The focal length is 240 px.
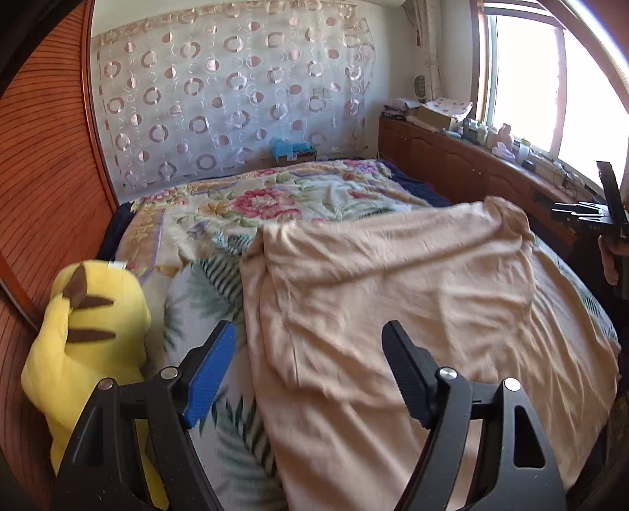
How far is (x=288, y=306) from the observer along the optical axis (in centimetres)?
22.3

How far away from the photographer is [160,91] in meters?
1.105

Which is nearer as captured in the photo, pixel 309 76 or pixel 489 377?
pixel 489 377

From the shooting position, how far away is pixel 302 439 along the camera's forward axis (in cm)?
13.8

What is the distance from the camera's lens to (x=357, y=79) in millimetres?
1510

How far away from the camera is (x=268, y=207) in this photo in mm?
838

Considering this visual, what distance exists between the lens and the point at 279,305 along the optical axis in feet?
0.741

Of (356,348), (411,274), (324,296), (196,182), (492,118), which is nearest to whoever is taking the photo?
(356,348)

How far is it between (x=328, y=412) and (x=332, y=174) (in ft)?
3.615

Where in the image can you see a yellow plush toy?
(86, 322)

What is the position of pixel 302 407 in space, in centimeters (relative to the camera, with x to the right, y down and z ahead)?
(-0.5, 10.6, 15.7)

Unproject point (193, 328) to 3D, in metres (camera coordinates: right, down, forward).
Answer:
(-0.112, 0.062, 0.210)

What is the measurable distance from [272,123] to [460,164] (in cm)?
135.6

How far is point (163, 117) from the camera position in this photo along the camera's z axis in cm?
124.1

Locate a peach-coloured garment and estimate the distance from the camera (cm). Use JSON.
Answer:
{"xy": [393, 298], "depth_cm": 23.7}

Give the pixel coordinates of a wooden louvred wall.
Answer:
(43, 188)

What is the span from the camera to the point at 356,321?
0.215 m

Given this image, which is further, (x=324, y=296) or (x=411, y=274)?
(x=411, y=274)

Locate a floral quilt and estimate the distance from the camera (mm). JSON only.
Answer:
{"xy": [251, 204], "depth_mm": 856}

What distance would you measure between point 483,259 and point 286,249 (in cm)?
26.1

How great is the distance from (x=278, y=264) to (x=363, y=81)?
79.58 inches
